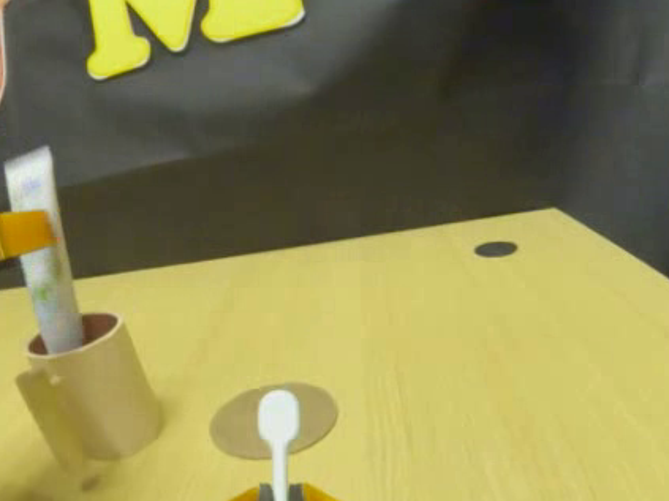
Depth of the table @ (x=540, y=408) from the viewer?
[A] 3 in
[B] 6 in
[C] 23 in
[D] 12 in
[D] 12 in
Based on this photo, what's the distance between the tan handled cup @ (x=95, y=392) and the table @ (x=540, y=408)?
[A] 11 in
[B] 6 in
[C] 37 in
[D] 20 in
[A] 11 in
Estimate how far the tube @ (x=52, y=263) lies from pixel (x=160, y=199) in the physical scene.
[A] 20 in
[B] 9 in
[A] 20 in
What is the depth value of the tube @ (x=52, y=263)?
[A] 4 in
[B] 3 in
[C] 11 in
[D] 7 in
[C] 11 in
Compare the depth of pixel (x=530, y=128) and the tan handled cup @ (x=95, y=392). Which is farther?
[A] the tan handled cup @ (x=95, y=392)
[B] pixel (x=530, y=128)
[B] pixel (x=530, y=128)
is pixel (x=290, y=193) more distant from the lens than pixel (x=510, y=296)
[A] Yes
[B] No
[A] Yes
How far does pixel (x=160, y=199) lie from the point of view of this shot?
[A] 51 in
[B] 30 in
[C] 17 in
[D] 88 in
[B] 30 in
